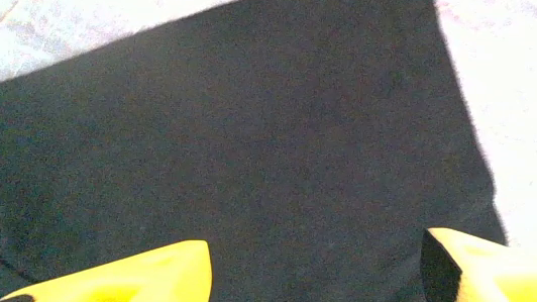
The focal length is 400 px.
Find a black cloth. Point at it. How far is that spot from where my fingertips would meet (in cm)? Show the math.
Where the fingertips would meet: pixel (315, 250), depth ≈ 9.4 cm
Black cloth: pixel (285, 126), depth ≈ 17.7 cm
Forward = object depth − fingertip depth = 17.7 − 9.4 = 8.3 cm
Right of the fingertips ≈ -1.2 cm
Down from the fingertips ≈ -2.4 cm
Straight-line distance = √(forward² + right² + down²) = √(8.3² + (-1.2)² + (-2.4)²) = 8.7 cm
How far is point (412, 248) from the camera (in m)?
0.190
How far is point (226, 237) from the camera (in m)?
0.174
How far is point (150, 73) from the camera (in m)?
0.165
